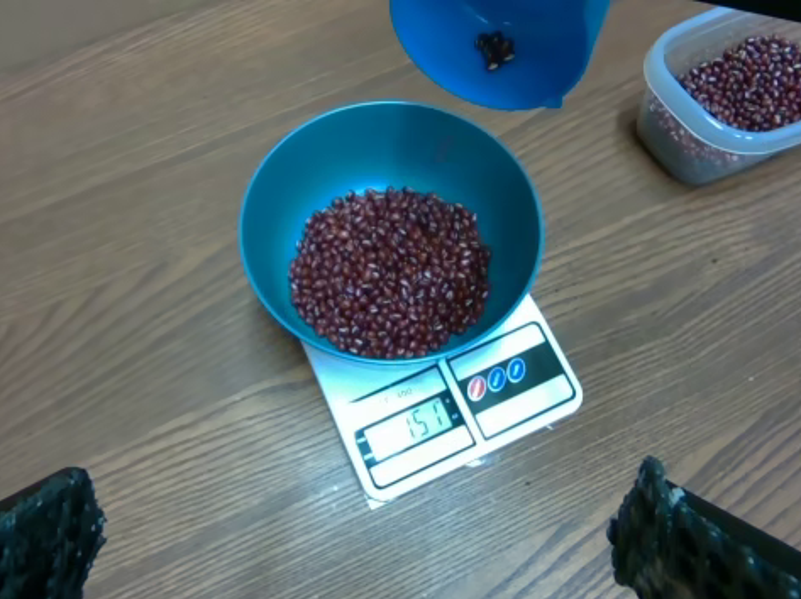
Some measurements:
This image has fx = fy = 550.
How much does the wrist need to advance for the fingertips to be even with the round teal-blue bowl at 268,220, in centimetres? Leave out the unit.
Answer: 25.1
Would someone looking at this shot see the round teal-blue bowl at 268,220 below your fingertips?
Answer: no
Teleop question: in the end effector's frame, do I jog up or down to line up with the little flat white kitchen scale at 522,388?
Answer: down
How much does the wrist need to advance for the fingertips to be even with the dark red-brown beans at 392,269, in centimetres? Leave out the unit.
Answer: 24.3
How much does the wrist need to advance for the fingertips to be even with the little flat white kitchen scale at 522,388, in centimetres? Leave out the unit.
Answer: 22.1
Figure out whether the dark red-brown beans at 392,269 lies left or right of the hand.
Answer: right
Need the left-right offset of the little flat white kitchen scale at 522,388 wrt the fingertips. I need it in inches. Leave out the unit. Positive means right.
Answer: 3.9
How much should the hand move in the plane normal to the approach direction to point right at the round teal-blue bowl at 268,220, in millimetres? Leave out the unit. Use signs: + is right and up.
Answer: -60, -28
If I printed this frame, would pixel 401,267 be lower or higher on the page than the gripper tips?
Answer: higher
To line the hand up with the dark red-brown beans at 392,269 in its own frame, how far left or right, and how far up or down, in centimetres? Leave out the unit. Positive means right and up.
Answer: 1.5, -5.7
